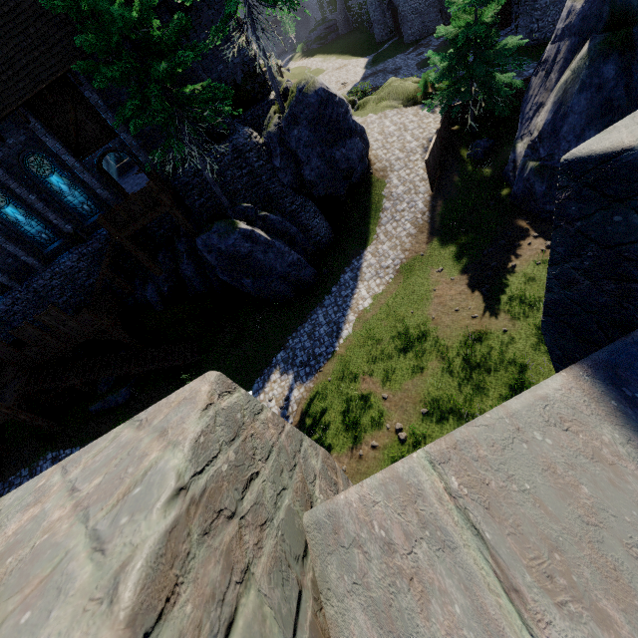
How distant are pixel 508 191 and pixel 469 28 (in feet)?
27.6

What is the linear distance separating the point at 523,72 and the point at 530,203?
50.5ft

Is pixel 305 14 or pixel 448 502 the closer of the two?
pixel 448 502

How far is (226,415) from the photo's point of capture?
1.24 meters

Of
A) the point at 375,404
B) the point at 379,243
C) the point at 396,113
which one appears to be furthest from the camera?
the point at 396,113

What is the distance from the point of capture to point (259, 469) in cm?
124

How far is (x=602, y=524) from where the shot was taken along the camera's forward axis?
3.11 ft

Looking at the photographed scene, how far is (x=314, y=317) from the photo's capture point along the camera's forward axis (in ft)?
59.9

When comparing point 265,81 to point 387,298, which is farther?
point 265,81

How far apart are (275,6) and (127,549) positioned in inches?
754

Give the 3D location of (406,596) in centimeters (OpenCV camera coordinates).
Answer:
(28, 90, 104)

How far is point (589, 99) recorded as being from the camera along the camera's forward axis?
12492 millimetres

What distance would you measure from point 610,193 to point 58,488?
2.27 metres

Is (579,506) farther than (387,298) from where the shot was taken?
No

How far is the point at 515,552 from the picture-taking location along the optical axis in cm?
99

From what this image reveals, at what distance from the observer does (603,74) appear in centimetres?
1200

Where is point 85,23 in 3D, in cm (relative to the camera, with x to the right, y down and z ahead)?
(-925, -1169, 1262)

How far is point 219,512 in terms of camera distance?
904 mm

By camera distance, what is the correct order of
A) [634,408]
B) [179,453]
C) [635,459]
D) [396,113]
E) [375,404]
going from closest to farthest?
[179,453] < [635,459] < [634,408] < [375,404] < [396,113]

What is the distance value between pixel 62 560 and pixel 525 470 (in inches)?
54.1

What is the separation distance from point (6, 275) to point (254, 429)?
24928 millimetres

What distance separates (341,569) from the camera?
1.16 metres

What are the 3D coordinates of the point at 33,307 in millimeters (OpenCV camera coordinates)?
(-17724, -711, 19797)
